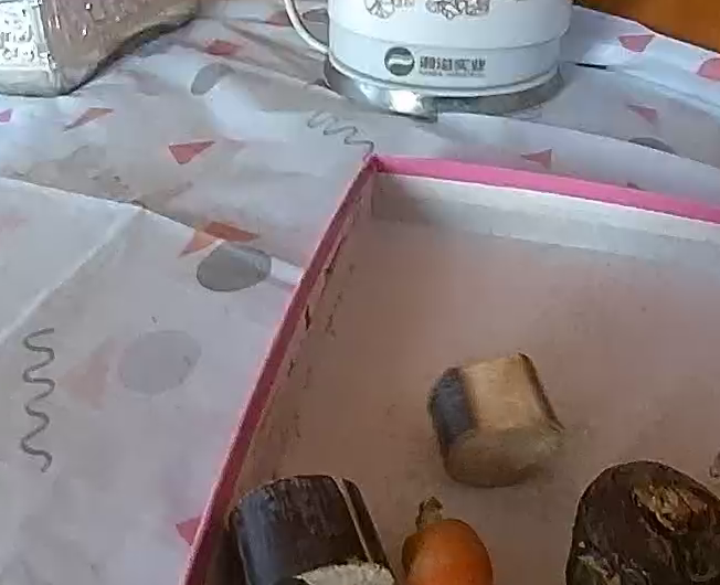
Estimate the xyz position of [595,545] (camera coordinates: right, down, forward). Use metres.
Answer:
(0.055, 0.060, 0.146)

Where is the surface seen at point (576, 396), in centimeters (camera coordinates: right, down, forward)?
(7.0, 3.3, 21.0)

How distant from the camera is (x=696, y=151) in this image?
354mm

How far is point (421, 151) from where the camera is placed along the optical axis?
0.31m

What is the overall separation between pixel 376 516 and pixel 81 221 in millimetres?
210

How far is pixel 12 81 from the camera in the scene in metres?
0.45

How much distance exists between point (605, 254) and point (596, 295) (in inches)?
1.13

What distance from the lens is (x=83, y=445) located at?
0.20 metres

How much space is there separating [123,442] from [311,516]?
9.1 centimetres

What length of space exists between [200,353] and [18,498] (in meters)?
0.08

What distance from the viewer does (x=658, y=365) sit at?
220 mm

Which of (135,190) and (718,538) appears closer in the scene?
(718,538)

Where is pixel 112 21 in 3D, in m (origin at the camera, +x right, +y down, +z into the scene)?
(-0.191, -0.202, 0.453)

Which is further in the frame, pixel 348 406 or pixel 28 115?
pixel 28 115

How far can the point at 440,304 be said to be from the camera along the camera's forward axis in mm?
245

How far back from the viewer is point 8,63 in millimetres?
437

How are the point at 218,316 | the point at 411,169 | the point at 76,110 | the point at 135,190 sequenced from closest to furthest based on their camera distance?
the point at 218,316 → the point at 411,169 → the point at 135,190 → the point at 76,110

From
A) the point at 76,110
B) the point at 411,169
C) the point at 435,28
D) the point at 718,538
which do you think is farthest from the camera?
the point at 76,110

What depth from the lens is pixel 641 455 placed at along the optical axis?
19.0 centimetres

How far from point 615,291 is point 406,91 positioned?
7.33 inches

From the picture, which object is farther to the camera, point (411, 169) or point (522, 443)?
point (411, 169)

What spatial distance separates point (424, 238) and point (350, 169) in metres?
0.06

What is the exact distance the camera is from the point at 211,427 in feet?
0.68
